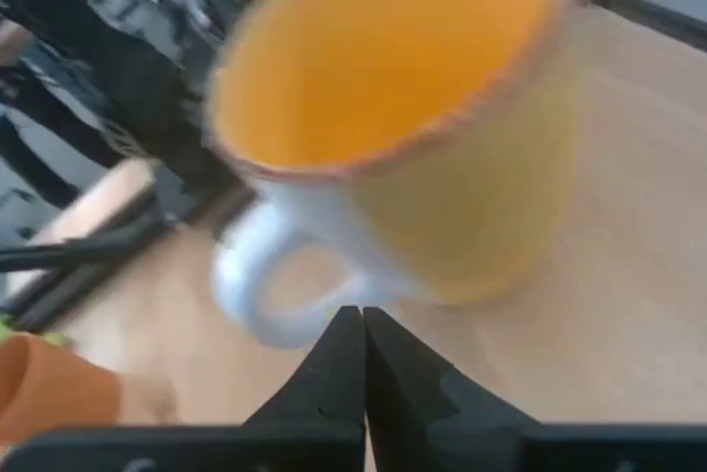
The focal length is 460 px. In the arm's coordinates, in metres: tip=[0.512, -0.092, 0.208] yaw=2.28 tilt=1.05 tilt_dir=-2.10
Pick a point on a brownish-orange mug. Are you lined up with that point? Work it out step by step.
Brownish-orange mug: pixel (37, 390)
Going straight down, the gripper lands at: (453, 408)
Error right in the image: about -0.340 m
Error up in the image: about 0.070 m
Image right, in the arm's axes = (cos(yaw), sin(yaw)) = (cos(2.28), sin(2.28)) = (-0.651, 0.759)
Image up, in the arm's axes = (-sin(yaw), cos(yaw)) = (-0.759, -0.651)
Move = error right * image right + error up * image up = -0.340 * (-0.651, 0.759) + 0.070 * (-0.759, -0.651) = (0.168, -0.304) m
Target = tip + move = (0.512, -0.092) + (0.168, -0.304) = (0.680, -0.396) m
Distance to move = sqrt(0.168^2 + (-0.304)^2) = 0.347 m
Lined up (within 0.02 m)? 0.347 >= 0.02, so no
